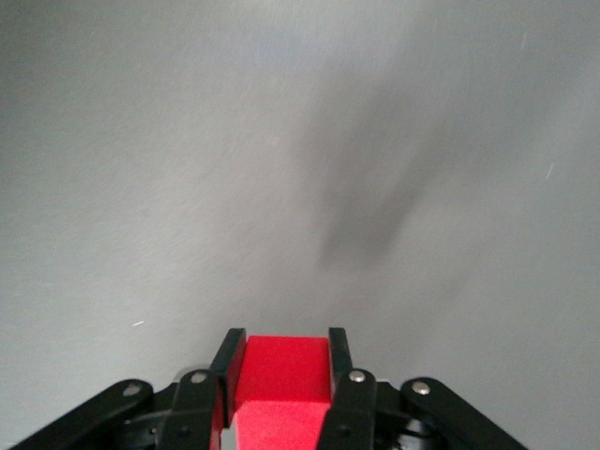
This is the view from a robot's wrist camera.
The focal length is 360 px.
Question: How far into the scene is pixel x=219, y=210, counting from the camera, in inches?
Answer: 8.9

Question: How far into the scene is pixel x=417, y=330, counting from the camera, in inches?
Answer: 10.0

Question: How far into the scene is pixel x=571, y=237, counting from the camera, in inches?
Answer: 9.5

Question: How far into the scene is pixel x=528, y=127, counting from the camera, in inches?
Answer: 8.6

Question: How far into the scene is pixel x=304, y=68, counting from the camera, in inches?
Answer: 8.2

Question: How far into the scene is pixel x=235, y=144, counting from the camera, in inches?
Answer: 8.5

